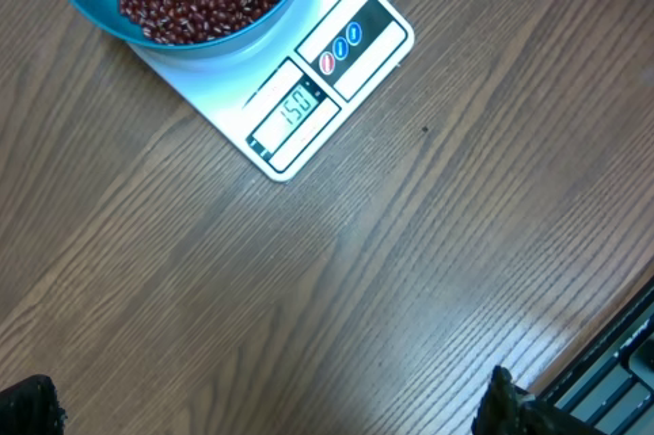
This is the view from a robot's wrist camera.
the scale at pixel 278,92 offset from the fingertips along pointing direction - 274 mm
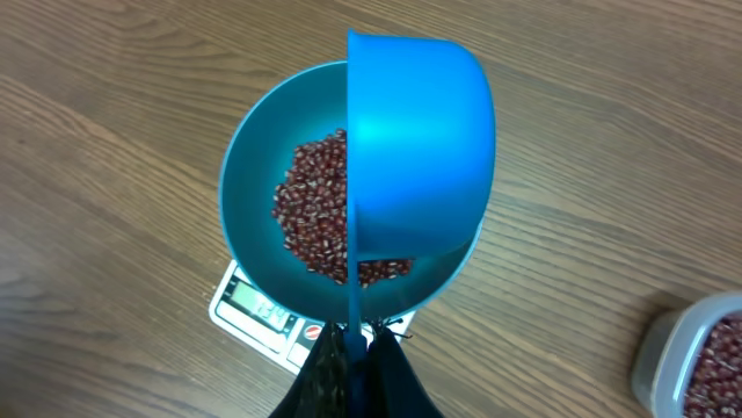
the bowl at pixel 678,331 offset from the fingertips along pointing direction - 111 mm
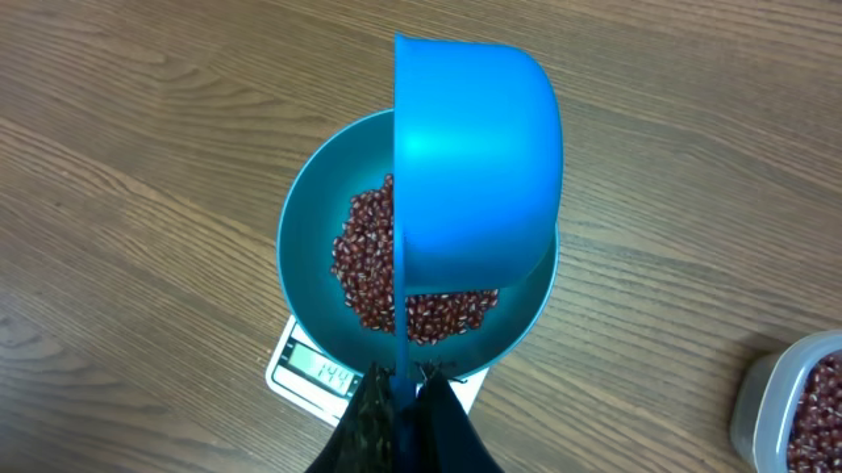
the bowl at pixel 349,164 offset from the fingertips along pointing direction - 220 mm
